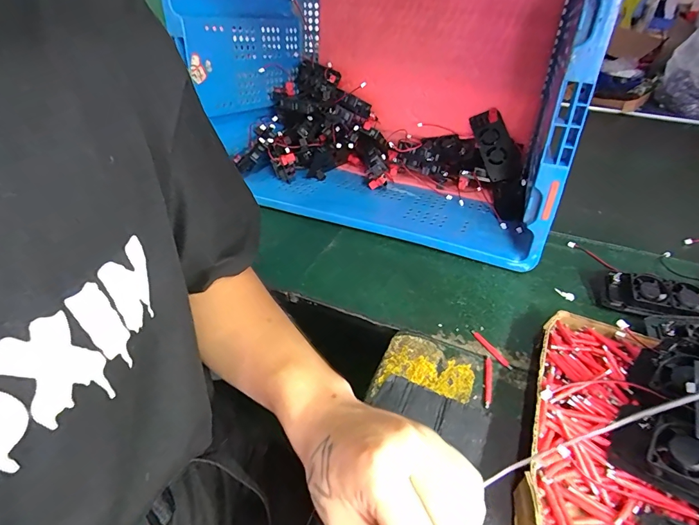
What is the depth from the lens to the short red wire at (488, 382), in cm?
38.5
